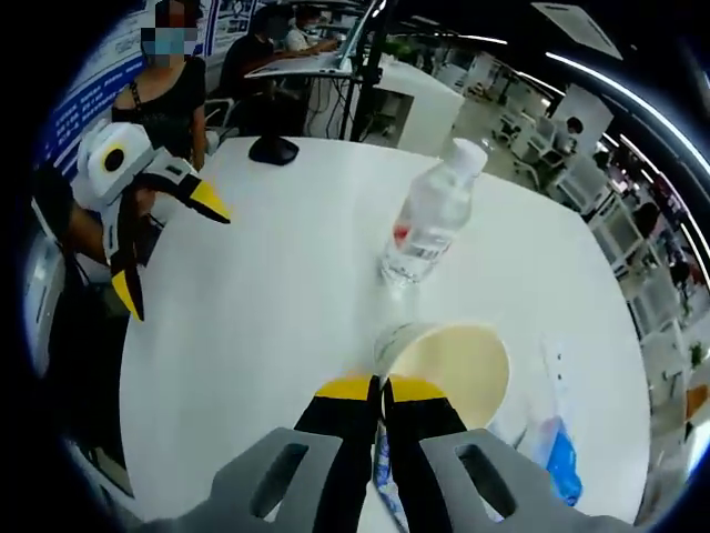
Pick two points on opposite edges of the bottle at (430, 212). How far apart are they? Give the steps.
Physical size ≈ 5.8 cm
Opposite edges: (405, 201), (463, 226)
Apparent size = √((463 - 405)² + (226 - 201)²) = 63 px
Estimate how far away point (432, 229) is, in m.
0.204
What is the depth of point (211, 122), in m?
1.144
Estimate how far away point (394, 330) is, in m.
0.254
